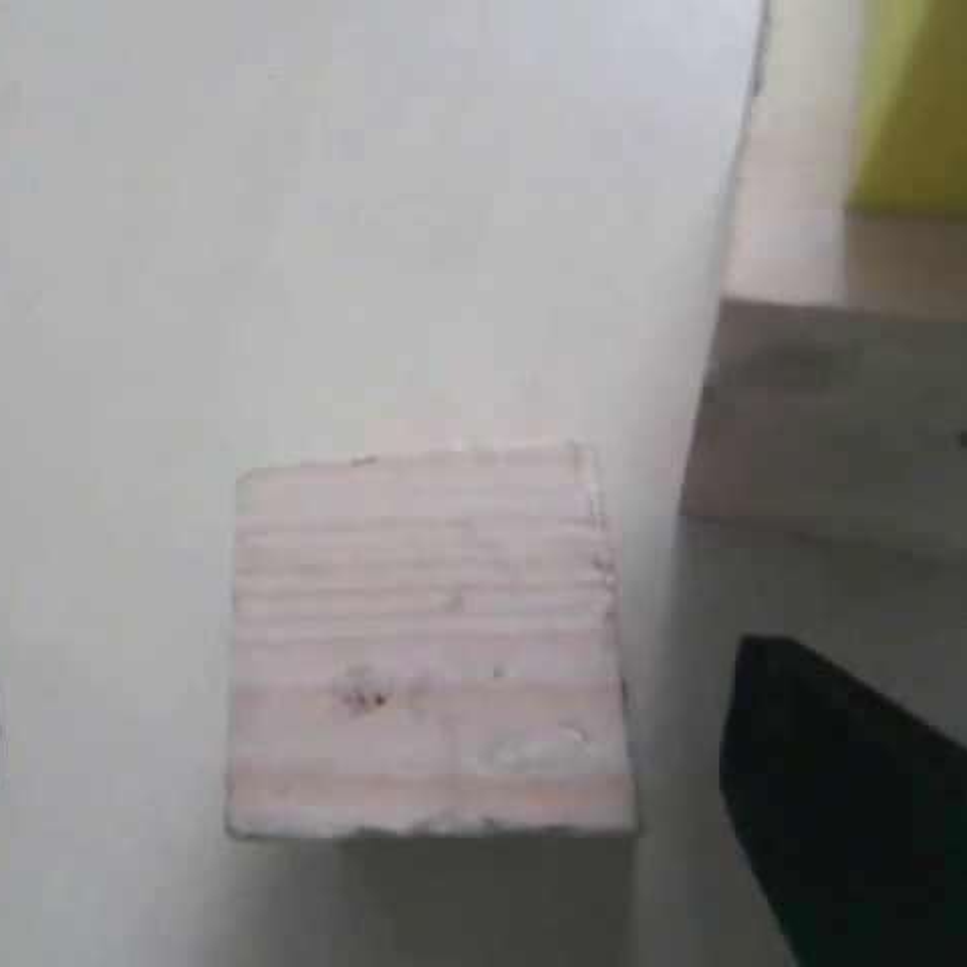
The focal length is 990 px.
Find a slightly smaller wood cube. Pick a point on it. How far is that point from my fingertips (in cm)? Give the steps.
Where the fingertips would meet: at (374, 703), depth ≈ 12.0 cm
Slightly smaller wood cube: at (426, 659), depth ≈ 12.3 cm
Forward = object depth - fingertip depth = 12.3 - 12.0 = 0.3 cm
Right of the fingertips ≈ 0.6 cm
Down from the fingertips ≈ -0.4 cm
Total distance = √(forward² + right² + down²) = √(0.3² + 0.6² + (-0.4)²) = 0.8 cm
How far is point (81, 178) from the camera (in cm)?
23.1
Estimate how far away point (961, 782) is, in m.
0.09
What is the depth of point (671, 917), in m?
0.15
